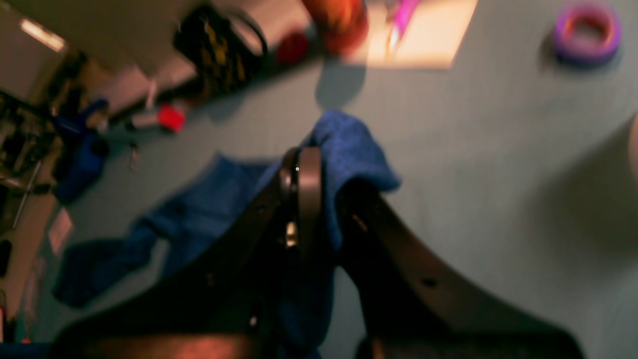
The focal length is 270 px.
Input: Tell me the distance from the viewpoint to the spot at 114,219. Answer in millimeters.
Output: 456 mm
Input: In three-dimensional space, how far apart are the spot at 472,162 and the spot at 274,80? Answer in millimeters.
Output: 273 mm
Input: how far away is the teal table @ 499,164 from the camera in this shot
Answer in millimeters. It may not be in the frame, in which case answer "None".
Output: 211 mm
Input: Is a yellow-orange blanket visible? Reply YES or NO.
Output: NO
